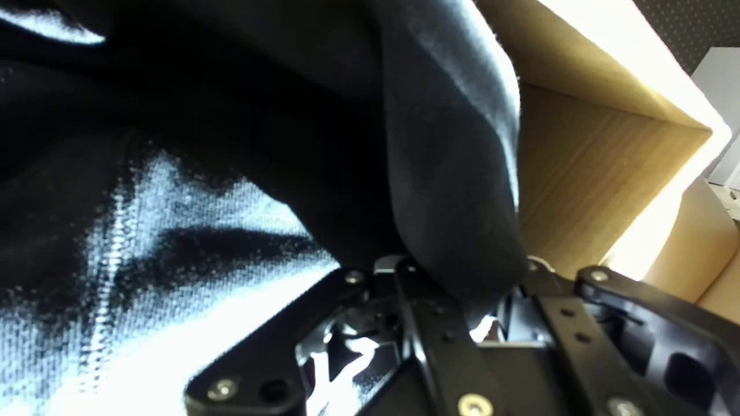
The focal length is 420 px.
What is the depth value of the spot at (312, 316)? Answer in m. It's roughly 0.102 m from the lens.
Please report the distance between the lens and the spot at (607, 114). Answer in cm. Somewhere near 19.7 cm.
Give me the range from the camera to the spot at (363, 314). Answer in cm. It's about 11.6 cm away.
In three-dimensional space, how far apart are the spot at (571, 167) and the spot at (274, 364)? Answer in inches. My estimate is 6.8 in.
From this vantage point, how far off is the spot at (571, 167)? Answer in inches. That's 8.0 in.
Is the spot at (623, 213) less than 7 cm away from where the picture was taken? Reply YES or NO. NO
